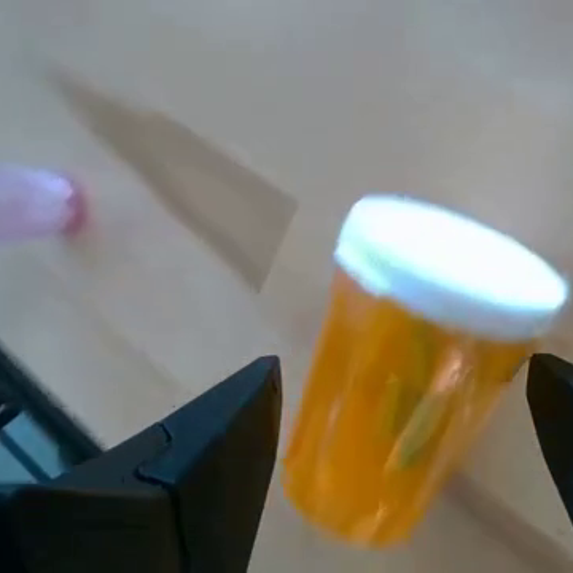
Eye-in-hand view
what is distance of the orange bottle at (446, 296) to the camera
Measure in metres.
0.093 metres.
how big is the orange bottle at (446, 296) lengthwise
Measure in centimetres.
7.7 centimetres.
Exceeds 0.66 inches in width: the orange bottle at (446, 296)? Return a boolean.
True
